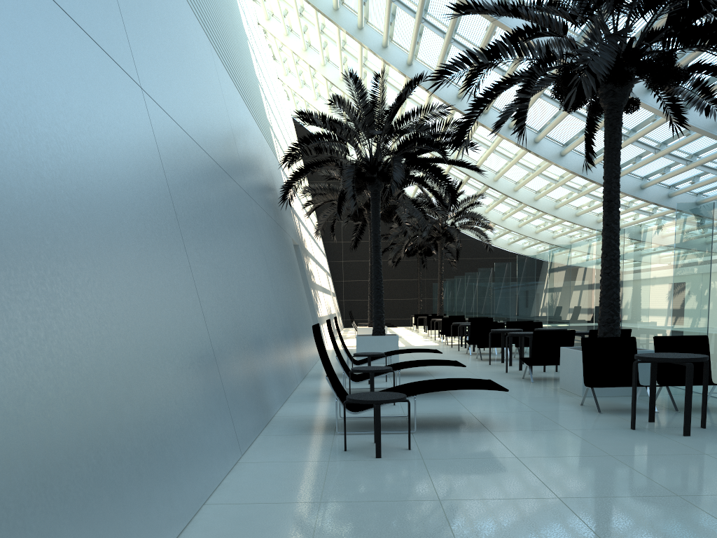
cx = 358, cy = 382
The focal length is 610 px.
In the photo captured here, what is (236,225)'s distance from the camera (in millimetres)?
8215

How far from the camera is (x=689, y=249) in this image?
8.37 m

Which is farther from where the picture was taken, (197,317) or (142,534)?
(197,317)

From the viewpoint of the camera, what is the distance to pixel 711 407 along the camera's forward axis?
7.62 meters

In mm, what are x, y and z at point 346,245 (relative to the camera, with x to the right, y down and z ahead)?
(-777, -8686, 38685)

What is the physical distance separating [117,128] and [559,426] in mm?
5044

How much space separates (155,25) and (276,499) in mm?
5139

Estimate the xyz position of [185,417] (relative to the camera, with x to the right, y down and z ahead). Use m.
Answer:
(-1.21, 0.25, 4.27)

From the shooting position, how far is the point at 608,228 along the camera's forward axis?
29.0 feet

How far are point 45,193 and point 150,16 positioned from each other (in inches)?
166

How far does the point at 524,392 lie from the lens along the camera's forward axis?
30.2 feet

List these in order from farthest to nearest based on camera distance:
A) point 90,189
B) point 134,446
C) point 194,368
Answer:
point 194,368 > point 90,189 > point 134,446

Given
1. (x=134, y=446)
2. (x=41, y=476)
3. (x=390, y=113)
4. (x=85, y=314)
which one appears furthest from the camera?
(x=390, y=113)

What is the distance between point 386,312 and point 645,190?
20692 mm

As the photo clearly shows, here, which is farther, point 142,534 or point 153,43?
point 153,43

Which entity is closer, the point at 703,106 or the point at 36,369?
the point at 36,369

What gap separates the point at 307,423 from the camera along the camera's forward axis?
7.09 metres

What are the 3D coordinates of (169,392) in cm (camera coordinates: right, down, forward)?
(-126, 7, 406)

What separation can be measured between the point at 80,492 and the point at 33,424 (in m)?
0.39

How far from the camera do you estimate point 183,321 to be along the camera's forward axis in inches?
188

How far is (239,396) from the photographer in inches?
238

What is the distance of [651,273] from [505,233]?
26.1 m

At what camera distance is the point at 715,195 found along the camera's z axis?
62.2ft
